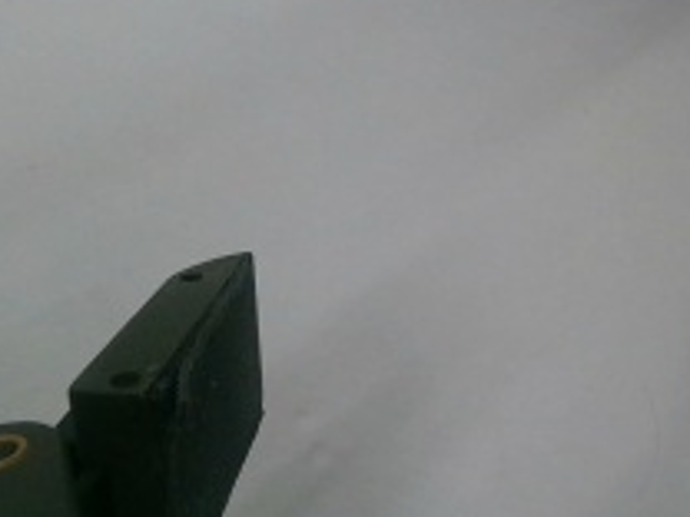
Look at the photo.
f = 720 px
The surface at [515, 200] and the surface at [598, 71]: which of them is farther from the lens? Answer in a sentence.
It would be the surface at [598, 71].
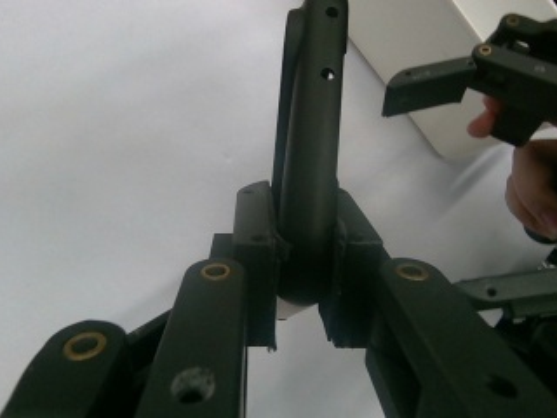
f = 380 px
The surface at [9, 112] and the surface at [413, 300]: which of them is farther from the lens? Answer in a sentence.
It would be the surface at [9, 112].
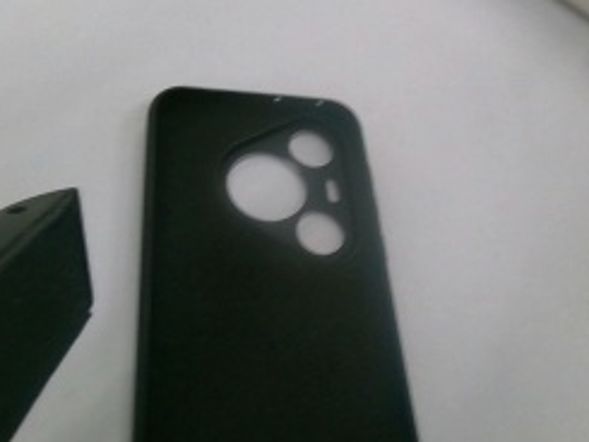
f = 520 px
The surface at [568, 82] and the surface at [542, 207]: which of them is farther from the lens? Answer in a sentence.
It would be the surface at [568, 82].
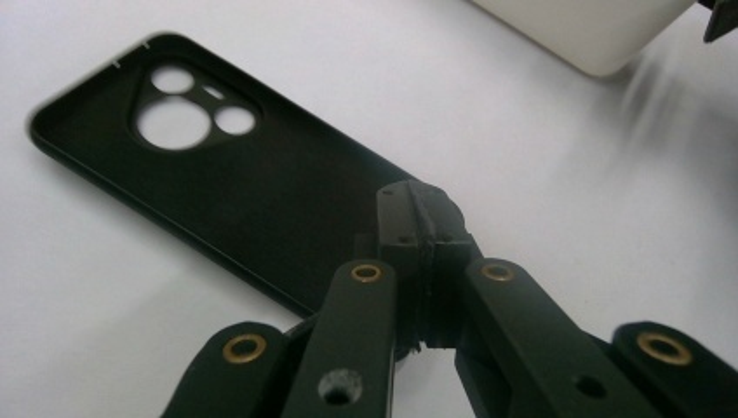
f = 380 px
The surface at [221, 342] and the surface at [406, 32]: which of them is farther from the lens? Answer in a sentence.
It would be the surface at [406, 32].
